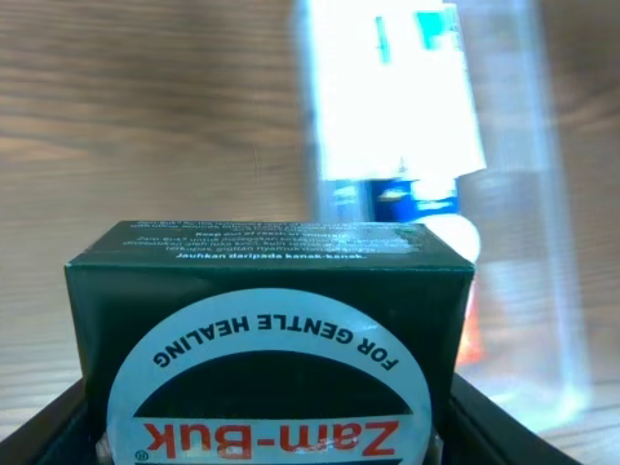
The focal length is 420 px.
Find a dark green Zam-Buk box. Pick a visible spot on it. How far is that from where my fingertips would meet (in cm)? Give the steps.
Where the fingertips would meet: pixel (252, 382), depth ≈ 9.5 cm
Dark green Zam-Buk box: pixel (269, 330), depth ≈ 6.5 cm
Ahead = object depth - fingertip depth = 6.5 - 9.5 = -3.0 cm
Right of the fingertips ≈ 0.3 cm
Down from the fingertips ≈ -1.9 cm
Distance = √(ahead² + right² + down²) = √((-3.0)² + 0.3² + (-1.9)²) = 3.6 cm
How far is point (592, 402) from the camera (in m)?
0.36
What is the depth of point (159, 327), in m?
0.07
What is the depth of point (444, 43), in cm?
29.3
